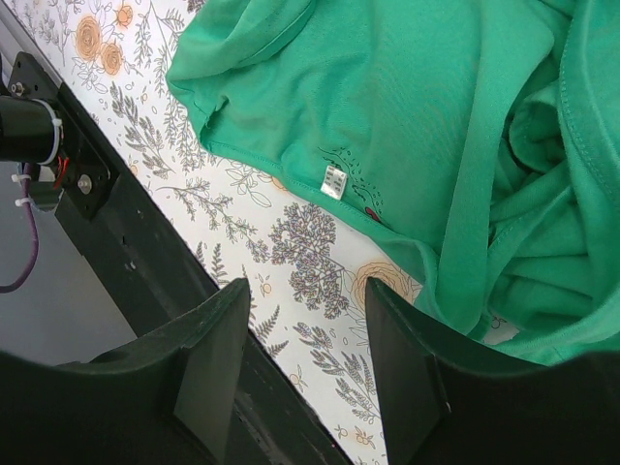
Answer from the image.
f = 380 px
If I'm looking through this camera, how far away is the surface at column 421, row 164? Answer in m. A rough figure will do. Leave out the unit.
0.17
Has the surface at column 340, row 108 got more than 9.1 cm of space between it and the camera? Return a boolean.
True
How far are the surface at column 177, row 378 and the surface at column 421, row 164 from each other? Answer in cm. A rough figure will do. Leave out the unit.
14
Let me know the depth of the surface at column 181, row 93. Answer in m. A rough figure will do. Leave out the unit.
0.29
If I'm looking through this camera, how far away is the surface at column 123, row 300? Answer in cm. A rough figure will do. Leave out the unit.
38
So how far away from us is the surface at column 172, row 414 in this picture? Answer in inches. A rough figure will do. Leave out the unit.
3
